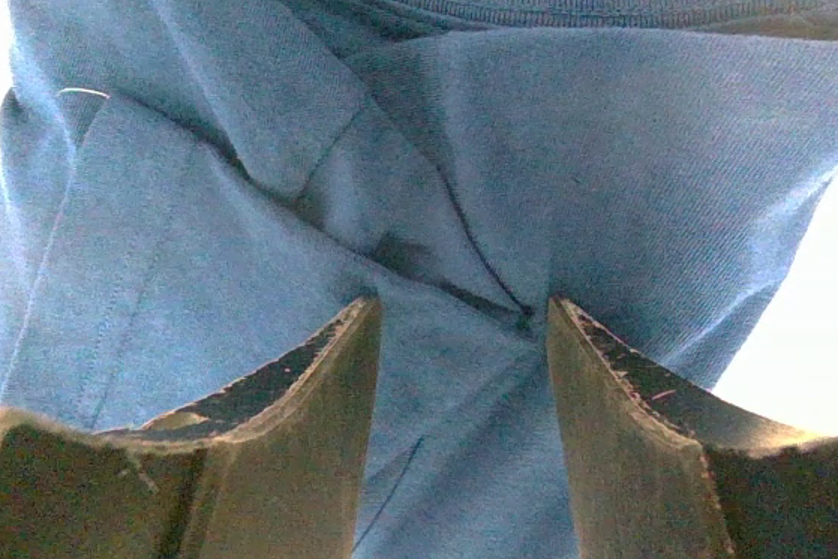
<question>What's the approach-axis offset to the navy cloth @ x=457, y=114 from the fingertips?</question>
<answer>The navy cloth @ x=457, y=114 is 0.024 meters ahead.</answer>
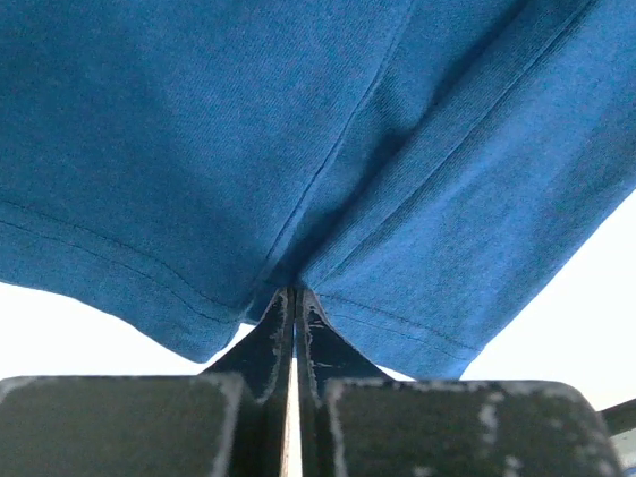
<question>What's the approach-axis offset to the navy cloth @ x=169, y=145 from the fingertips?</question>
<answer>The navy cloth @ x=169, y=145 is 0.017 meters ahead.</answer>
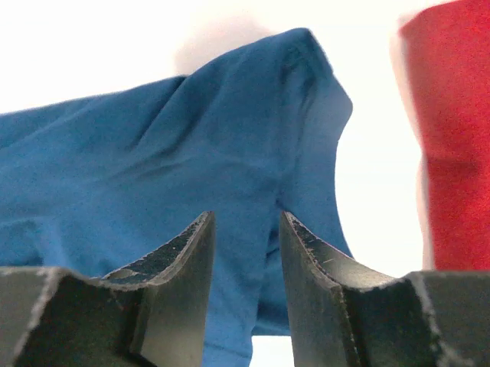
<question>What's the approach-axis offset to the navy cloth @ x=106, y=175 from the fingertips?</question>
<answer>The navy cloth @ x=106, y=175 is 0.057 meters ahead.</answer>
